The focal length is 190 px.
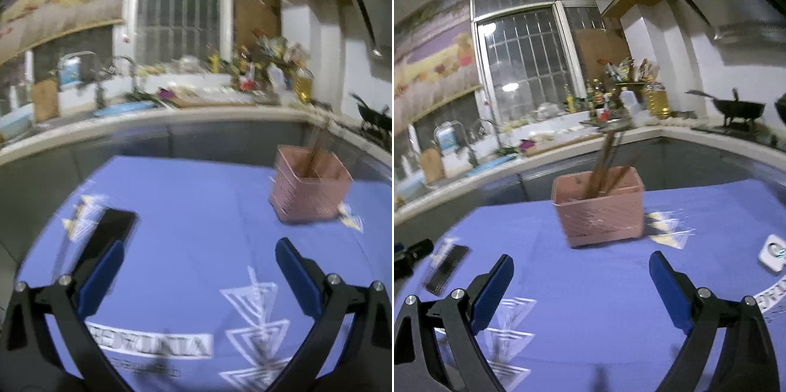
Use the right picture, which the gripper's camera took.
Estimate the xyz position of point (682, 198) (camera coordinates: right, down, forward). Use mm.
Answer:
(252, 5, 461)

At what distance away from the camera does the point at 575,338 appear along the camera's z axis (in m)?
0.199

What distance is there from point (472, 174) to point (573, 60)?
1.101m

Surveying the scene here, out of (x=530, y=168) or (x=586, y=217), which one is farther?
(x=530, y=168)

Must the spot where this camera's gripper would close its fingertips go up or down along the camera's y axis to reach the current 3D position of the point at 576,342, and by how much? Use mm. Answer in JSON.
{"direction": "down", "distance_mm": 152}

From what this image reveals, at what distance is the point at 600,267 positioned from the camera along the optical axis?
0.310m

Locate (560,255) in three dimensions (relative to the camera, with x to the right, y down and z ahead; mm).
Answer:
(-59, 117, 353)

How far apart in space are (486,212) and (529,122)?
0.828 meters

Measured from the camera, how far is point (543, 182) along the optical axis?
80.5 cm

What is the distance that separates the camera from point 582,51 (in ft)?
3.744

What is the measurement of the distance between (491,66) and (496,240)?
1.428 metres

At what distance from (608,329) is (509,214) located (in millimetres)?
472

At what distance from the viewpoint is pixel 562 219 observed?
33.4 centimetres

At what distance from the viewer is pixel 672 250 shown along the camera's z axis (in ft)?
1.016

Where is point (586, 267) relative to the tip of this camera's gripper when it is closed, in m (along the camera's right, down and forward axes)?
(-0.001, 0.083, 0.191)

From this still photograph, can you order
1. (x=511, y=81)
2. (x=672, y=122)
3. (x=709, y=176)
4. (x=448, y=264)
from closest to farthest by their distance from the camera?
(x=448, y=264), (x=709, y=176), (x=672, y=122), (x=511, y=81)

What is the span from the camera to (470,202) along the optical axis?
722 mm

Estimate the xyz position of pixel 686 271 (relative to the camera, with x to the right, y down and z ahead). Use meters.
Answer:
(0.161, 0.122, 0.261)

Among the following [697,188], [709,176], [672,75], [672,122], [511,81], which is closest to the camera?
[697,188]

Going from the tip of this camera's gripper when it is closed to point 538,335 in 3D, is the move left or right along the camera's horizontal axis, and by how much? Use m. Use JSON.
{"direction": "left", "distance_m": 0.068}

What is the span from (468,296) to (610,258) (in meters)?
0.286

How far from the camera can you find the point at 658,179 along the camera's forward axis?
1.002 meters

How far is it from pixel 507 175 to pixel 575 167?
0.981ft

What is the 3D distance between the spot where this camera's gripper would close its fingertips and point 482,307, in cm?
7.7

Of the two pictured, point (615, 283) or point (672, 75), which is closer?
point (615, 283)

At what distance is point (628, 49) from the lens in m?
1.224

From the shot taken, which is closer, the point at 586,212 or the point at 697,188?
the point at 586,212
